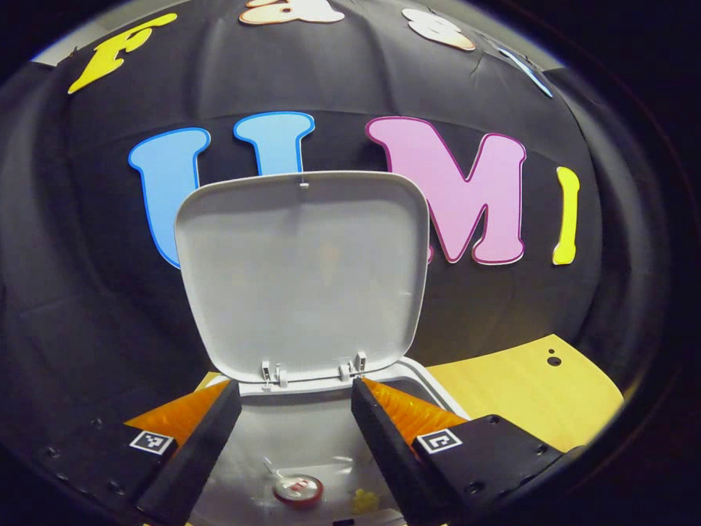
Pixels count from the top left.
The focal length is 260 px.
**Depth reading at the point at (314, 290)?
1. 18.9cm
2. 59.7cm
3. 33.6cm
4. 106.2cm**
1.

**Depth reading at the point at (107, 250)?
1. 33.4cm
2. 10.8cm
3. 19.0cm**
1.

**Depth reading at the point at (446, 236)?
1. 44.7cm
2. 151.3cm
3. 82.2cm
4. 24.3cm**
1.

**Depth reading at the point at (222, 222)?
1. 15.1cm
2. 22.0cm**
1.

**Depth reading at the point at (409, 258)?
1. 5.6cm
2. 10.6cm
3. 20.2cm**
3.

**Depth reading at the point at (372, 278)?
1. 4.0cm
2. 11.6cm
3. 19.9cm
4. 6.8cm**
3.

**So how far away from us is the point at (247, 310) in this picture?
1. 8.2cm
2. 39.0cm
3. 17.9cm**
3.

